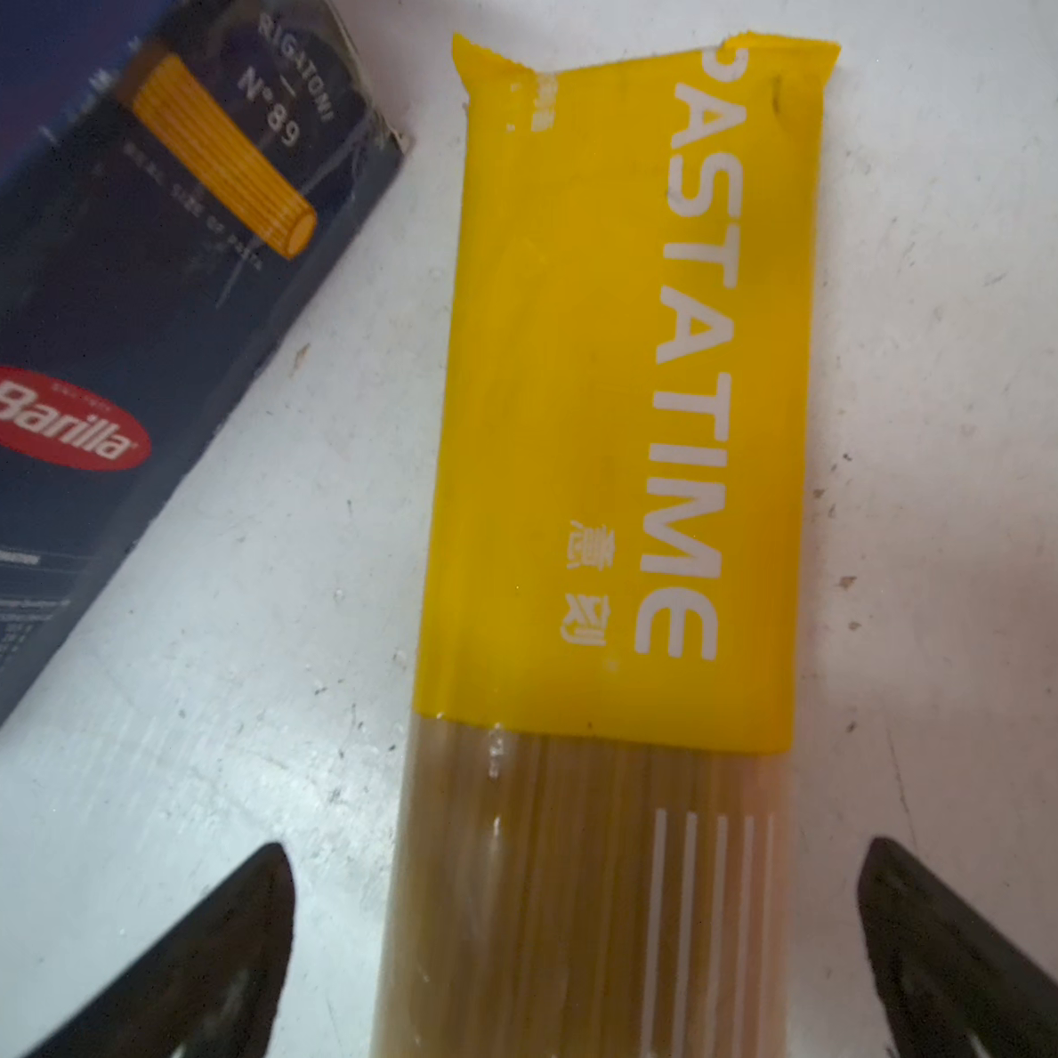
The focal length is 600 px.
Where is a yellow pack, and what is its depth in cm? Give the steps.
Pixel: (609, 598)
Edges: (600, 737), (645, 59)
Size in pixels = √((645 − 600)² + (737 − 59)²) = 679 px
Physical size ≈ 13.5 cm
Depth = focal length × physical size / size in pixels = 600 × 13.5 / 679 = 11.9 cm
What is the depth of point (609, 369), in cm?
12.4
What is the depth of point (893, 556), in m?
0.140
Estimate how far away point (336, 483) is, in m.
0.152
